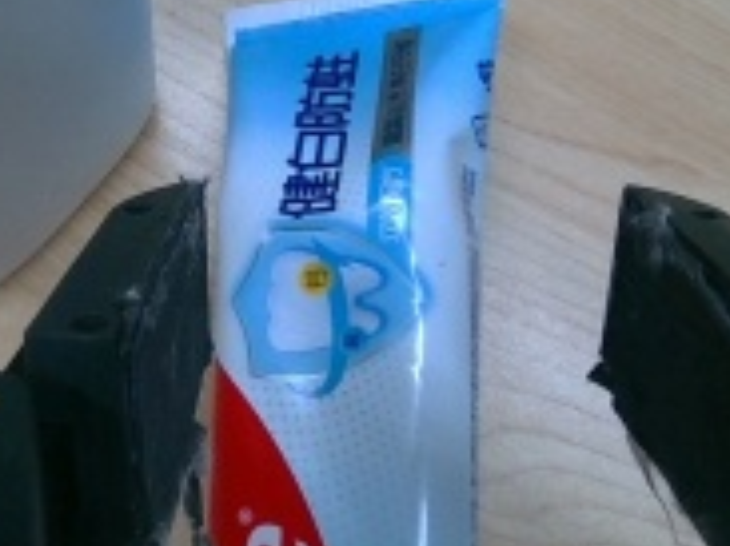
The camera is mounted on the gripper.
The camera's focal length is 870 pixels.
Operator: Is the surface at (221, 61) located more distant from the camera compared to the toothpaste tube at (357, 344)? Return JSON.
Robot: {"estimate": true}
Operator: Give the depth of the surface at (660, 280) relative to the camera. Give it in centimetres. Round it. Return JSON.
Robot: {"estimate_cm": 9}
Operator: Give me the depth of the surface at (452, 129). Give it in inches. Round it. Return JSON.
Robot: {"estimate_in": 6}
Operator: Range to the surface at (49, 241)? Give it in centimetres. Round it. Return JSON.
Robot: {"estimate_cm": 16}
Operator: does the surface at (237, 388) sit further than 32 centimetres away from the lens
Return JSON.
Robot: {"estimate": false}
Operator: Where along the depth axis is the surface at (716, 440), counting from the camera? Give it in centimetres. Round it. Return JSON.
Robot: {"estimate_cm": 8}
